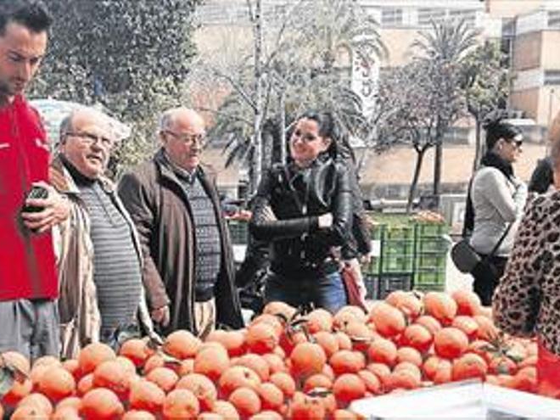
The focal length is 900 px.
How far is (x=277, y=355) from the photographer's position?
1993 millimetres

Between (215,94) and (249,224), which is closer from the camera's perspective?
(249,224)

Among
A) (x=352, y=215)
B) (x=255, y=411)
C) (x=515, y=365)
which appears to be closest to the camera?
(x=255, y=411)

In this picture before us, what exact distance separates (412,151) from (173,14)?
20088 mm

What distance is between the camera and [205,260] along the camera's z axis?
3439 millimetres

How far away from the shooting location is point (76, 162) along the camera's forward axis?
2960 millimetres

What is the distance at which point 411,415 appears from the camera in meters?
1.31

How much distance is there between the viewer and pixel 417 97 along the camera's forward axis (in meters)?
36.5

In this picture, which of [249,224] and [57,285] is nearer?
[57,285]

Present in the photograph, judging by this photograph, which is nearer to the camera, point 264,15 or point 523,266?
point 523,266

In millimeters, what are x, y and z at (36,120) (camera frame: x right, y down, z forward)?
(-660, -242, 2454)

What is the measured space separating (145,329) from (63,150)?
651 millimetres

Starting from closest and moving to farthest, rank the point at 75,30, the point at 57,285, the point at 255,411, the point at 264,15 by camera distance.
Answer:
the point at 255,411 → the point at 57,285 → the point at 75,30 → the point at 264,15

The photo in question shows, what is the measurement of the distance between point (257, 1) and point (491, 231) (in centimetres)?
2452

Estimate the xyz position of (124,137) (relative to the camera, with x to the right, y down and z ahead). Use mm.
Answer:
(-636, -295, 3696)

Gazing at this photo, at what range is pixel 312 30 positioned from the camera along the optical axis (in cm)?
3288

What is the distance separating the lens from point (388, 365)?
203 centimetres

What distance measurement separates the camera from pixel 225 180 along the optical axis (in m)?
37.8

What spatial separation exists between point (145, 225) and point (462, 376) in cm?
158

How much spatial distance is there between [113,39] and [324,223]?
64.6 ft

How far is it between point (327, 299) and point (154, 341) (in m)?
1.94

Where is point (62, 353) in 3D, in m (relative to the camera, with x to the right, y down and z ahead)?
(-0.66, 0.43, 2.73)

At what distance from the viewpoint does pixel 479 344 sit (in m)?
2.15
